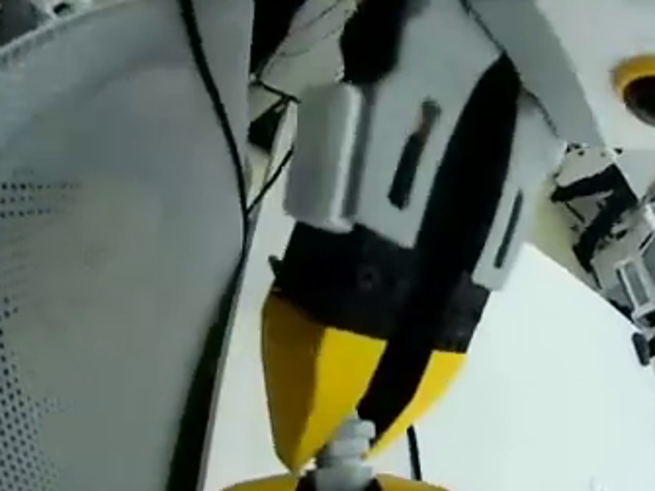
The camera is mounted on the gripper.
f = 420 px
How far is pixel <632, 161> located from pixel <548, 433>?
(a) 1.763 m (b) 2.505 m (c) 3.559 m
c
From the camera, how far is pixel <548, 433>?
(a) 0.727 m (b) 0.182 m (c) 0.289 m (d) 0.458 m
d
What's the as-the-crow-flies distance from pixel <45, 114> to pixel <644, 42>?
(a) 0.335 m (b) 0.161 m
b
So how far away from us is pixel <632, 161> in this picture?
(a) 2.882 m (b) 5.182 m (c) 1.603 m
a
